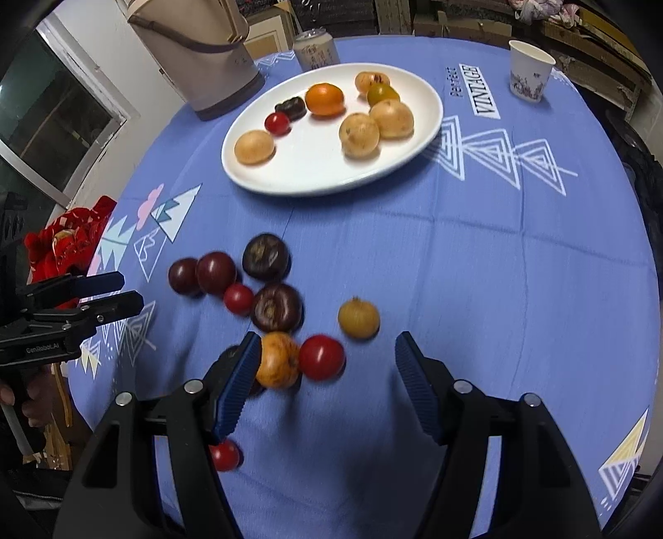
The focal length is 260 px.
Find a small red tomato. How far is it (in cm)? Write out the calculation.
Pixel: (321, 352)
Opposite edges: (298, 357), (344, 357)
Apparent size = 344 − 298 = 46 px
Real size ≈ 3.0 cm
Depth = focal length × real size / apparent size = 260 × 3.0 / 46 = 17.0 cm
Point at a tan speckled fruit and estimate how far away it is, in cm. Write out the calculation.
Pixel: (357, 315)
Opposite edges: (339, 311), (378, 327)
Apparent size = √((378 − 339)² + (327 − 311)²) = 42 px
Real size ≈ 2.9 cm
Depth = focal length × real size / apparent size = 260 × 2.9 / 42 = 18.0 cm
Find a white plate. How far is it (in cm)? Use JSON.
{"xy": [309, 163], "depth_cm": 24.7}
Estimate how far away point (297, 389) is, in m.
0.177
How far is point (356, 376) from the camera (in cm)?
16.9
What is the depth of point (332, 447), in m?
0.153
